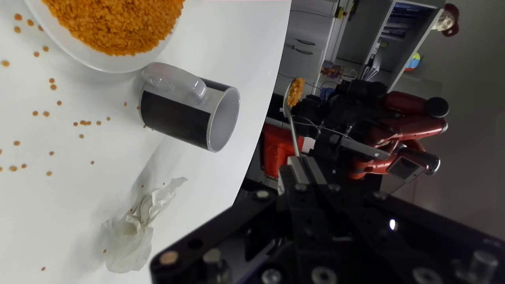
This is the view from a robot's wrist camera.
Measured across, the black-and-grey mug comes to 13 cm.
